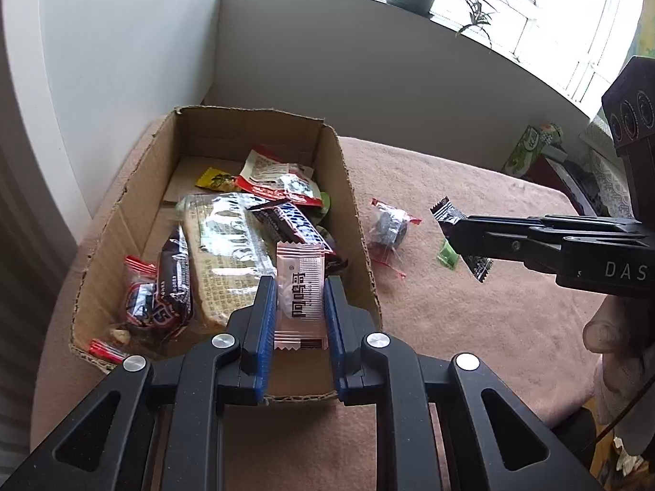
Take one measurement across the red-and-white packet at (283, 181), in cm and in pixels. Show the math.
Physical size: about 8.0 cm
Opposite edges: (244, 165), (321, 197)
Size in the image = sqrt((321 - 244)^2 + (197 - 165)^2) = 83 px
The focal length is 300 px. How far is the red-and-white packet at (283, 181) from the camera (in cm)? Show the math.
Distance from the camera = focal length * physical size / size in the image = 300 * 8.0 / 83 = 28.9 cm
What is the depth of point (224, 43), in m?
0.672
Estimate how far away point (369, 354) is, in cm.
7.3
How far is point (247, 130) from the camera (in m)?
0.304
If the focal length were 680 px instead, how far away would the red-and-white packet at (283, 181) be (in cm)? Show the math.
Distance from the camera = focal length * physical size / size in the image = 680 * 8.0 / 83 = 65.5 cm
